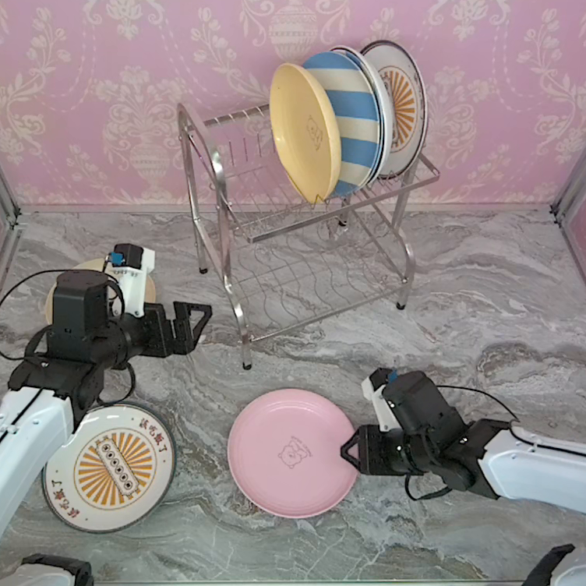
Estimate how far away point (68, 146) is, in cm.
115.5
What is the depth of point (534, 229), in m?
1.207
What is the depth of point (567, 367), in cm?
99.6
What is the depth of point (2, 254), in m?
1.220
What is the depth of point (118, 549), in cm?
81.7
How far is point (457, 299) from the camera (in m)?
1.089
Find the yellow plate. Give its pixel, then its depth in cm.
(305, 140), 86.0 cm
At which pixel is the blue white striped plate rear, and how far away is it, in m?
(361, 126), 0.790 m
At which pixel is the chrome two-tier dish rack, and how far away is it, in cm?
(284, 262), 107.6 cm
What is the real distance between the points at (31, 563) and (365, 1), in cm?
90.9
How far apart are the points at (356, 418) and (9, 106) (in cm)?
84.0
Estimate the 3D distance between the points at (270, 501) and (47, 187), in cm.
80.7
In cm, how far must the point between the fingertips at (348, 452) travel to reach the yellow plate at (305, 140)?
47.8
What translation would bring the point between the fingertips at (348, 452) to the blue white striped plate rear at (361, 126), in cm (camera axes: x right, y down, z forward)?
0.1, -47.7, -9.9
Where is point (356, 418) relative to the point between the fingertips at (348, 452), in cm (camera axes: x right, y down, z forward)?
2.1, -3.8, 5.3
